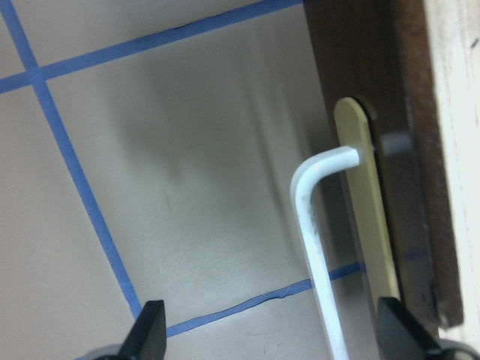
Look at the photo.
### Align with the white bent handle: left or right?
Right

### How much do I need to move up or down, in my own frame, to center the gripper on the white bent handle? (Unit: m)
Up 0.068 m

